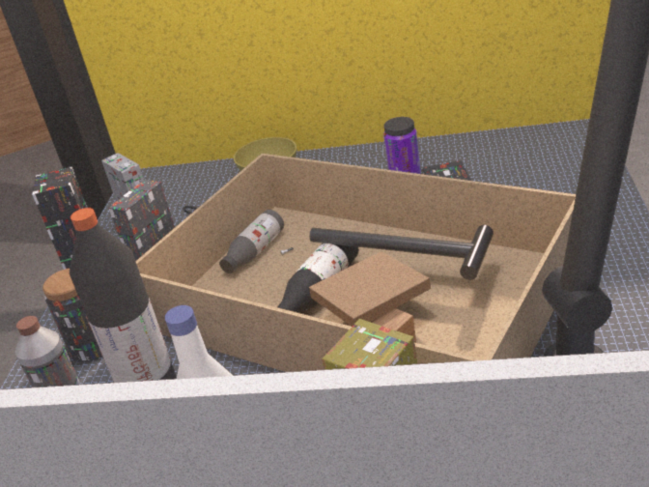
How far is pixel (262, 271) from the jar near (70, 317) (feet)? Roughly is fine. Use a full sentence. As the crow flies, pixel (262, 271) to the jar near (70, 317) is 1 foot.
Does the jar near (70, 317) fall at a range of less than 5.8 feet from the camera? Yes.
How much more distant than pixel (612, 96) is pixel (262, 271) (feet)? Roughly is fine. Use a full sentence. From the camera, pixel (262, 271) is more distant than pixel (612, 96) by 2 feet.
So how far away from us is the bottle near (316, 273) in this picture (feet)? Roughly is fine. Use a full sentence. The bottle near (316, 273) has a depth from the camera of 4 feet.
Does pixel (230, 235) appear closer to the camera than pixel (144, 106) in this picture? Yes.
